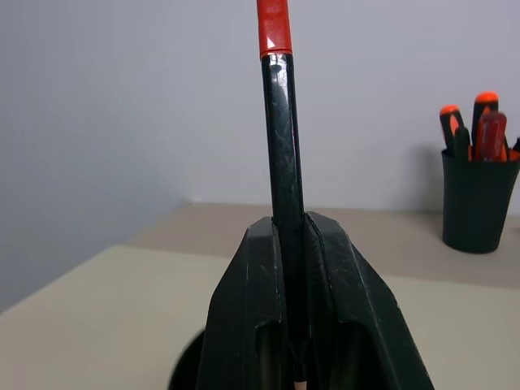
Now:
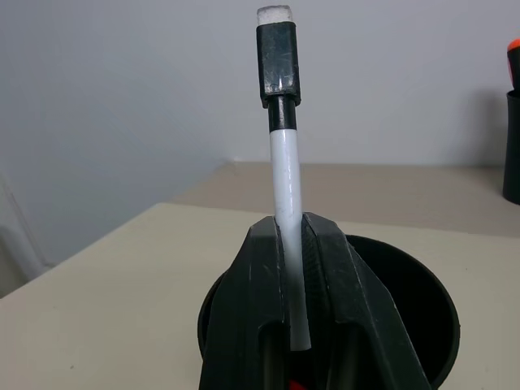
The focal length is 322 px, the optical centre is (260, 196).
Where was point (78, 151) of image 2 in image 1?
[24, 186]
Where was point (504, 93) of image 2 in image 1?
[439, 151]
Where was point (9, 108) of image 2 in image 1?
out of view
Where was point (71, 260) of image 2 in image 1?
[11, 311]
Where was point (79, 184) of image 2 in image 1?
[22, 222]
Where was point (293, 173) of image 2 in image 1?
moved
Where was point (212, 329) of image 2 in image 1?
on the gripper
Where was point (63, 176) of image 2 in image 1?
[4, 213]
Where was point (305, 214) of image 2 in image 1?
on the gripper
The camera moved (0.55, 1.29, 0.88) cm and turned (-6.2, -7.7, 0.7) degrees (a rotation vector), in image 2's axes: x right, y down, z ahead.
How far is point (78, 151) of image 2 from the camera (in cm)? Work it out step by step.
In image 1: (24, 186)
Lens distortion: small
Without the rotation = (24, 186) rotated by (6.2, 7.7, -0.7) degrees = (83, 156)
Disparity in x = 83 - 78 = 5 px, too small to triangulate
Estimated depth: about 80.6 cm
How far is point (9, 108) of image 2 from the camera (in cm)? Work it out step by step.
In image 1: out of view, so can't triangulate
Estimated depth: about 82.1 cm
